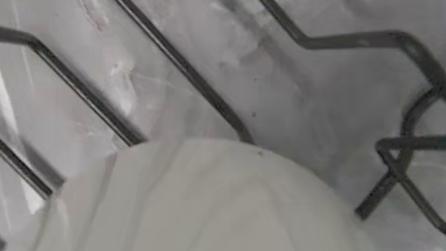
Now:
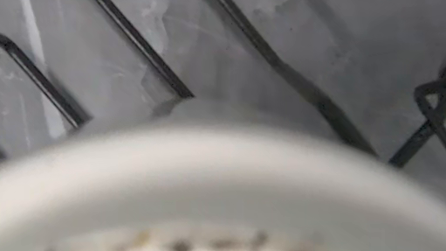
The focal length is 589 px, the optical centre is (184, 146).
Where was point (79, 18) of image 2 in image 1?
[48, 83]
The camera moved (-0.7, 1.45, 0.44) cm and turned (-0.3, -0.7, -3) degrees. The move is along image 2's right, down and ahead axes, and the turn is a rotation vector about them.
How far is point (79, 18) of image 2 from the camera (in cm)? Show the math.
In image 1: (48, 83)
Lens distortion: small, but non-square pixels can throw off triangulation
Depth ≈ 17.4 cm
